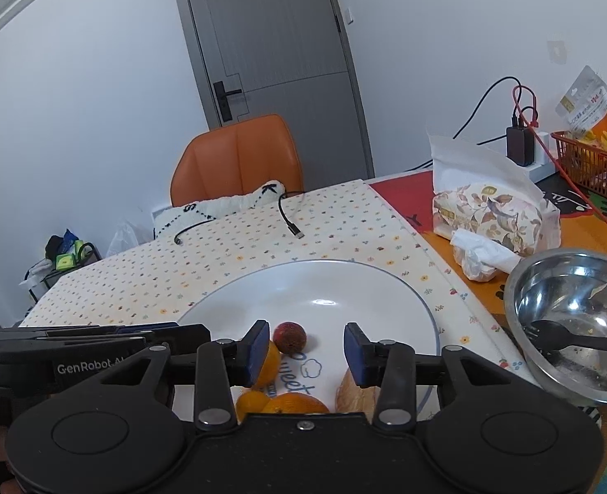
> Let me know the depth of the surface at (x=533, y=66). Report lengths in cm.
Depth: 46.5 centimetres.
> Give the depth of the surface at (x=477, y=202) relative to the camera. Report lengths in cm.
The camera is 27.4 centimetres from the surface at (x=477, y=202).
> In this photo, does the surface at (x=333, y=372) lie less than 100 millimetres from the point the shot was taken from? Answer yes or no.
No.
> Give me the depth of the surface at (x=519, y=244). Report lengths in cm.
Somewhere near 23.2 centimetres.
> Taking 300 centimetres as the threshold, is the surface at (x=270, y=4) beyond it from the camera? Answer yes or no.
No.
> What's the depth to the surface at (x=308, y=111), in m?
Around 1.619 metres.
